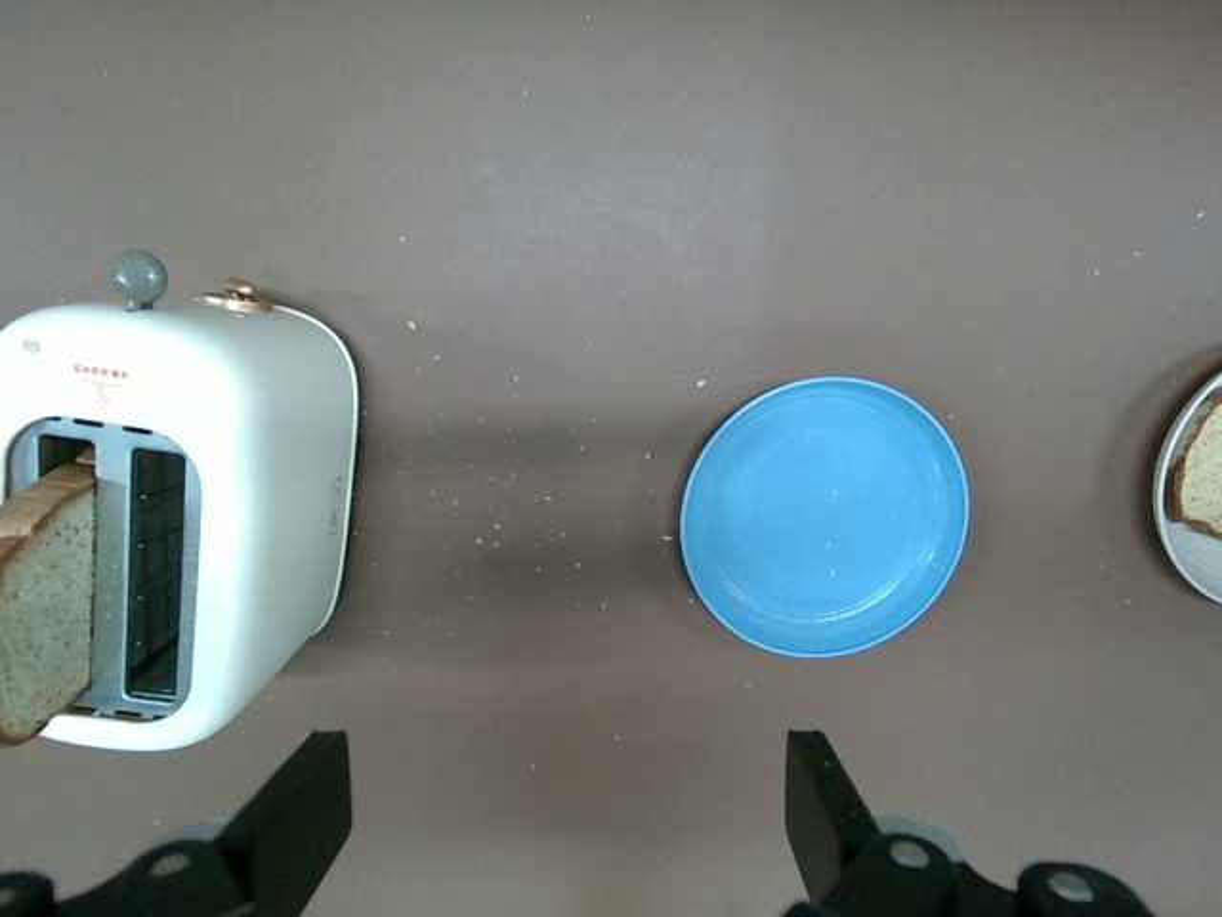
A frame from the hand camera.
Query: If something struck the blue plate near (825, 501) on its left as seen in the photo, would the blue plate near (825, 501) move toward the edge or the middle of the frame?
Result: the edge
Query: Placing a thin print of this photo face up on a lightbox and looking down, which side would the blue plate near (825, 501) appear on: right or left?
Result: right
